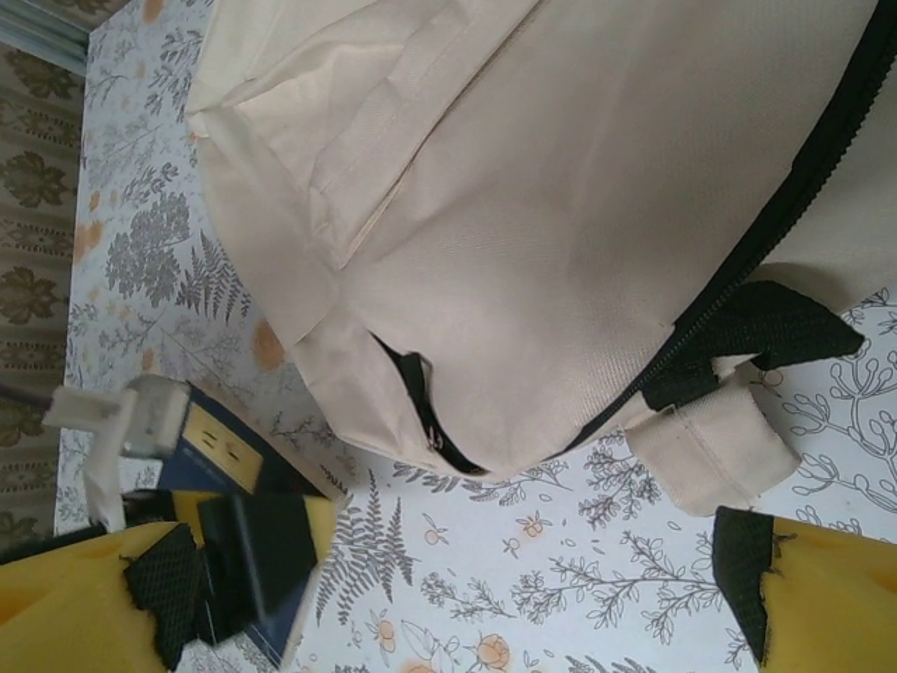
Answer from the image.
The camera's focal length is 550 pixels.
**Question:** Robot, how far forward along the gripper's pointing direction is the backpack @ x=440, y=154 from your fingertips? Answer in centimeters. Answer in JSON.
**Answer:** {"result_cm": 19.1}

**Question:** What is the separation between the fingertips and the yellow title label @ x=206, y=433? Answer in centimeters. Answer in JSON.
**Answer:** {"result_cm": 34.5}

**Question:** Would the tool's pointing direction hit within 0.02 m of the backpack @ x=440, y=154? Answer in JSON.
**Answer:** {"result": false}

